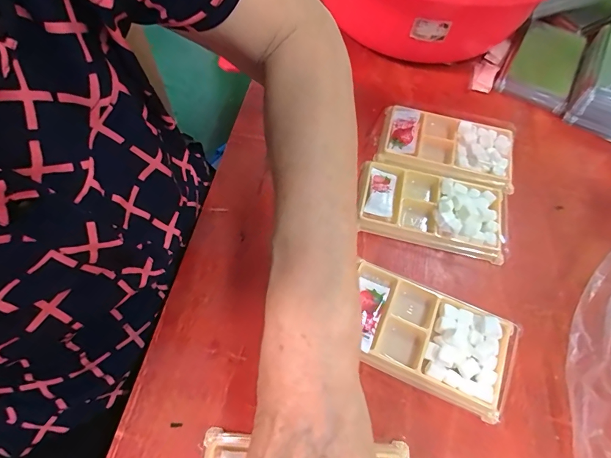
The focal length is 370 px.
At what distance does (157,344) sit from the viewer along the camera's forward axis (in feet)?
0.946

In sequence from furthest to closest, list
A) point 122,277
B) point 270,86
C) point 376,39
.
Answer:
point 376,39 → point 122,277 → point 270,86

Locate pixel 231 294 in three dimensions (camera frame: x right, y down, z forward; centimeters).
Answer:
(-6.1, 5.4, 31.0)

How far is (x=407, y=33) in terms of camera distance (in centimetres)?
39.2

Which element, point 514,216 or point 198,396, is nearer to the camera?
point 198,396

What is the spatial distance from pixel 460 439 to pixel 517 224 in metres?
0.195

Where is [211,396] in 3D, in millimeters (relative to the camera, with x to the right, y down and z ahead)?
(-69, 122, 273)

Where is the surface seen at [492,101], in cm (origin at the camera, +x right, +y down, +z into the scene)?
(21.3, -14.6, 42.5)

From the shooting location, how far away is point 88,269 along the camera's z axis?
0.238 metres

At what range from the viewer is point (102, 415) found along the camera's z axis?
35.1 cm

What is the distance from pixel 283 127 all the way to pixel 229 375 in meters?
0.185

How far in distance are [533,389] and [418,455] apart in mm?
102

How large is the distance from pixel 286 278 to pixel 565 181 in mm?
330

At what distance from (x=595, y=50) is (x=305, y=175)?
43.5 centimetres

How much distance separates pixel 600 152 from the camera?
394mm

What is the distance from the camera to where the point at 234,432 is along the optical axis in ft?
0.853

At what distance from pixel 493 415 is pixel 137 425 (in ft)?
0.823

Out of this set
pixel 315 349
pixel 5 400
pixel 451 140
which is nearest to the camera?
pixel 315 349

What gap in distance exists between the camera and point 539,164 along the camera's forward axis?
0.386m

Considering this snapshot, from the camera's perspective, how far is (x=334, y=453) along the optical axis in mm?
186

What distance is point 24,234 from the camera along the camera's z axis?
0.656ft

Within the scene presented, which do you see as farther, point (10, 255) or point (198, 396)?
point (198, 396)

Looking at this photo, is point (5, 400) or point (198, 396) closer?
point (198, 396)
